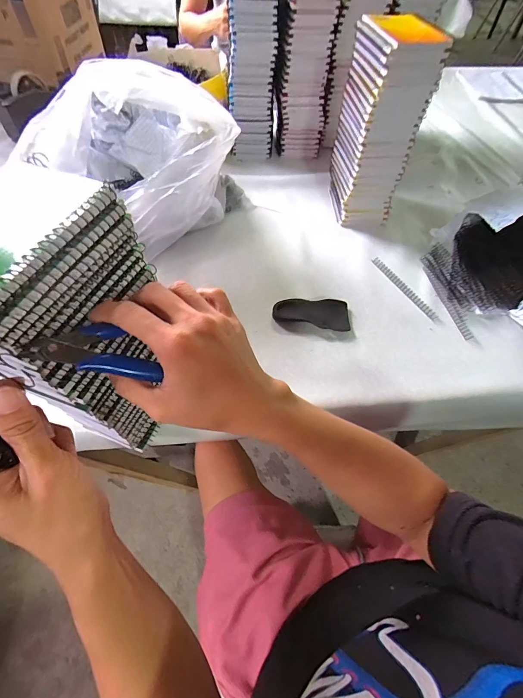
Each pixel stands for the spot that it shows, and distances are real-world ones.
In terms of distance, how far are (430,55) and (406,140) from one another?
0.108m

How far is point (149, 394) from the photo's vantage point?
21.8 centimetres

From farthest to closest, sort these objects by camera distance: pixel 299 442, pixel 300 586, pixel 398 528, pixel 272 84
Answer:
pixel 272 84, pixel 300 586, pixel 398 528, pixel 299 442

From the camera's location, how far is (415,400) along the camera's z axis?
45.9cm

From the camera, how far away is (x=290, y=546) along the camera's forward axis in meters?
0.450

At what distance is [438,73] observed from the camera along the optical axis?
1.513 feet

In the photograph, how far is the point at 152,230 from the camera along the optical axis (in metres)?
0.496

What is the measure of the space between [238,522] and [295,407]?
32.1cm

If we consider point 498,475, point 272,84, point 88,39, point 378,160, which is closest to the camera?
point 378,160

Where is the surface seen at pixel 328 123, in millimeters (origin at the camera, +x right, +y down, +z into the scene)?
(150, -507, 757)

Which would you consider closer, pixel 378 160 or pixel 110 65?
pixel 110 65

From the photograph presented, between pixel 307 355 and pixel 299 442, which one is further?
pixel 307 355

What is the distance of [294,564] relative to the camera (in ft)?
1.434

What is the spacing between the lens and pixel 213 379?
0.213m

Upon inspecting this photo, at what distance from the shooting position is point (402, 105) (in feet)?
1.668

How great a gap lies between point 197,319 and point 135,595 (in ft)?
0.634

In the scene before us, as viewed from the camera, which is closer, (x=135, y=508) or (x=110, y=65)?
(x=110, y=65)

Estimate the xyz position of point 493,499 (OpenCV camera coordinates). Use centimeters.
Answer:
(77.3, 50.0, 112.0)

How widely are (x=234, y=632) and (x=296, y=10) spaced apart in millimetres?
966

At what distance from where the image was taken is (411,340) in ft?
1.660

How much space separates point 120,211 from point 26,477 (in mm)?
179

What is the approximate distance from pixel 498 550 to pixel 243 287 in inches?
17.76

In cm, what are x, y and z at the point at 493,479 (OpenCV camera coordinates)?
(78.0, 43.9, 112.9)
